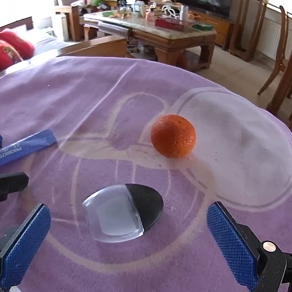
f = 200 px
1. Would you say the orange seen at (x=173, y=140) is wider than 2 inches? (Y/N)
N
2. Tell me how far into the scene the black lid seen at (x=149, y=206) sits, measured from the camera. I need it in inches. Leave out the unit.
5
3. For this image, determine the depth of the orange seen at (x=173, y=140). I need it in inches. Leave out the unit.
6
